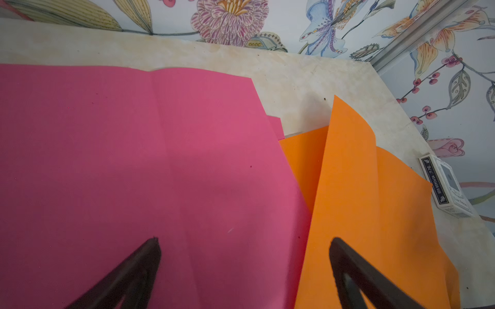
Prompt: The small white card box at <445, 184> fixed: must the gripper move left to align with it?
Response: No.

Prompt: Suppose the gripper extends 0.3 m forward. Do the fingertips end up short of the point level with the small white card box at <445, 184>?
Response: No.

